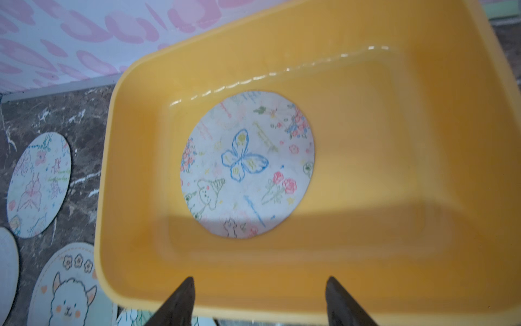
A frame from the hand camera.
- jaw tip to the storage box at (105,197) distance (cm): 19.6
- fingertips to the butterfly coaster at (247,163) along approach axis (cm): 12.9
- the butterfly coaster at (247,163) lateral side: left
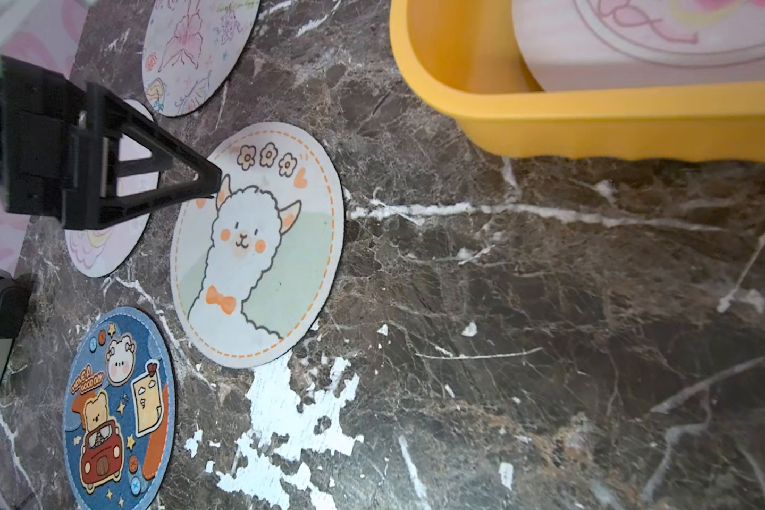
- jaw tip to the blue-rimmed coaster at (119,418) distance (cm): 33.8
- fingertips to the butterfly coaster at (202,36) along approach axis (cm): 33.2
- the butterfly coaster at (202,36) lateral side: left
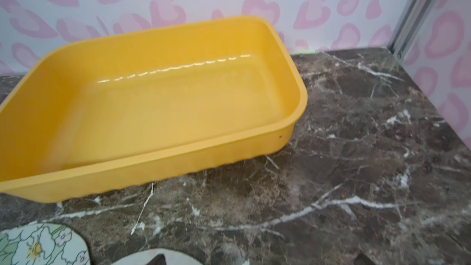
- jaw tip to the white-flower coaster at (32,262) distance (cm): 26.5
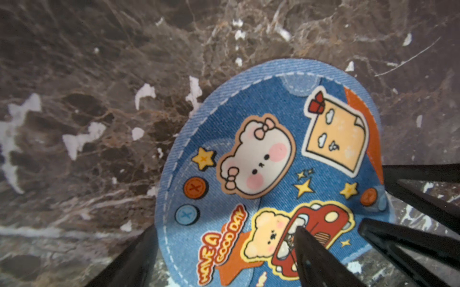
- jaw tip to the blue-rimmed coaster at (261,154) distance (cm): 4.9
